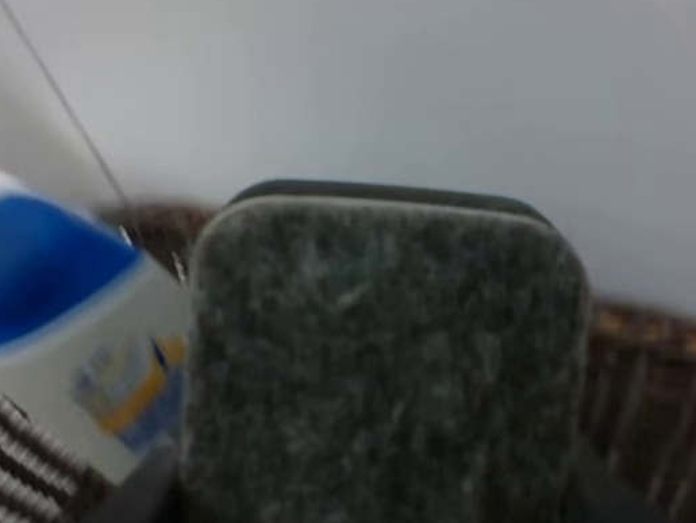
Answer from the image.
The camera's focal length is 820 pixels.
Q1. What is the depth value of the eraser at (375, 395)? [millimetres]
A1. about 104 mm

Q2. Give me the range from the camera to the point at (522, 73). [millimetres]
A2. about 283 mm

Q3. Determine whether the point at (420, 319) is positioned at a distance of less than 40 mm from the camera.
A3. nope

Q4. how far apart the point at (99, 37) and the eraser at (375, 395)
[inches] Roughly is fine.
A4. about 14 in

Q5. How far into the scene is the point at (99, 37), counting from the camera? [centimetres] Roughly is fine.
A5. about 41 cm

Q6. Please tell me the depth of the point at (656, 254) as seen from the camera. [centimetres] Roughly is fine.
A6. about 30 cm

